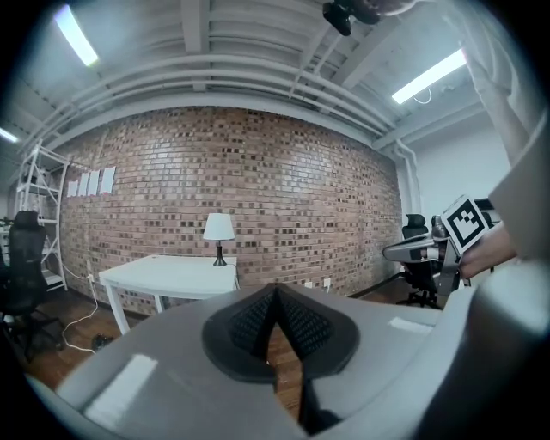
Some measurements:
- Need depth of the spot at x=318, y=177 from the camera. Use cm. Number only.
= 140.2
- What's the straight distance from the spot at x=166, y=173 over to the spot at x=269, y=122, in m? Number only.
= 1.210
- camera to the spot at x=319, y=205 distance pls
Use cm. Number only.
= 138.5
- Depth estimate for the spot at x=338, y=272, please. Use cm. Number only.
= 142.5
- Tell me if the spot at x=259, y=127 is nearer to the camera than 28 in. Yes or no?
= No.
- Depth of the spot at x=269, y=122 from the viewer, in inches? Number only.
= 50.3
